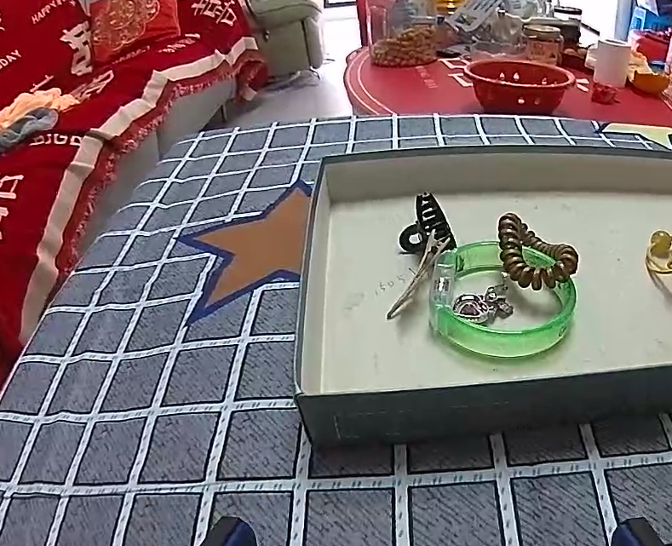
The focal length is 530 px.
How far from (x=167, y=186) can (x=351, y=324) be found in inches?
10.27

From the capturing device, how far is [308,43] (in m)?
2.377

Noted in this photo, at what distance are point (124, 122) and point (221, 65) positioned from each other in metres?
0.726

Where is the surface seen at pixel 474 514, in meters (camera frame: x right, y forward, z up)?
(0.049, 0.170, -0.086)

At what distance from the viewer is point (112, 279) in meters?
0.338

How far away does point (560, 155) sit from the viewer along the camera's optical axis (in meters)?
0.338

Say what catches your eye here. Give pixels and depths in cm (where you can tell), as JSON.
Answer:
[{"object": "green bangle", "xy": [503, 310]}, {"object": "brown coil hair tie", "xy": [532, 256]}, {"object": "shallow grey-green tray", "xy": [562, 410], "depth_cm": 18.7}]

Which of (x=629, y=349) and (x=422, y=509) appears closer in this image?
(x=422, y=509)

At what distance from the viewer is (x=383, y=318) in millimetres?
261

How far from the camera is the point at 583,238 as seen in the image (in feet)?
0.976

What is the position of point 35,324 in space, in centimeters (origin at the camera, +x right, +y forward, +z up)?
(-54.5, 83.7, -6.1)

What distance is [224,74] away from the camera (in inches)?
72.30

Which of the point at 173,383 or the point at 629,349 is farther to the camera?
the point at 173,383

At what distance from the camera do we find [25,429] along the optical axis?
0.792ft

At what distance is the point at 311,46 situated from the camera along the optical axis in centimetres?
238.7

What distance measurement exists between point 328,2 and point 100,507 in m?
4.761

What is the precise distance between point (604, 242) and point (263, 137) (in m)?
0.331

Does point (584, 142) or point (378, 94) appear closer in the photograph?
point (584, 142)
